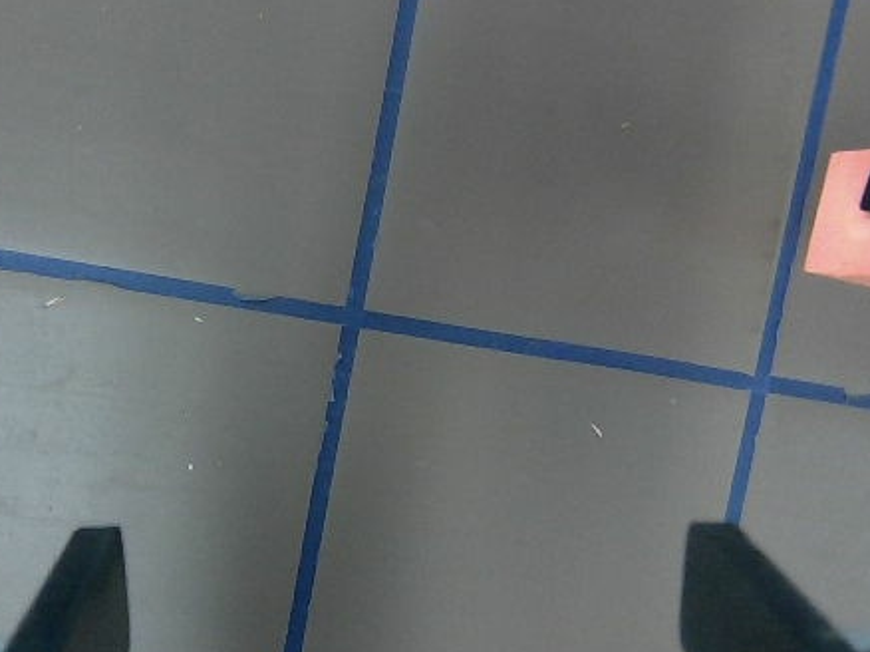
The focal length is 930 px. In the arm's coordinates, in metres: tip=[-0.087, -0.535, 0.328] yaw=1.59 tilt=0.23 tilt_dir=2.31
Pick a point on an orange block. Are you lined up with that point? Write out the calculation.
Orange block: pixel (861, 247)
Where the gripper would land: (264, 363)
Offset right in the picture ≈ 0.268 m
Offset up in the picture ≈ 0.056 m
Picture right, in the arm's axes = (cos(yaw), sin(yaw)) = (cos(1.59), sin(1.59)) = (-0.019, 1.000)
Picture up, in the arm's axes = (-sin(yaw), cos(yaw)) = (-1.000, -0.019)
Move = offset right * picture right + offset up * picture up = 0.268 * (-0.019, 1.000) + 0.056 * (-1.000, -0.019) = (-0.061, 0.267) m
Goal = tip + move = (-0.087, -0.535) + (-0.061, 0.267) = (-0.148, -0.268) m
Length of the move = sqrt((-0.061)^2 + 0.267^2) = 0.274 m
Lined up (within 0.02 m)? 0.274 >= 0.02, so no
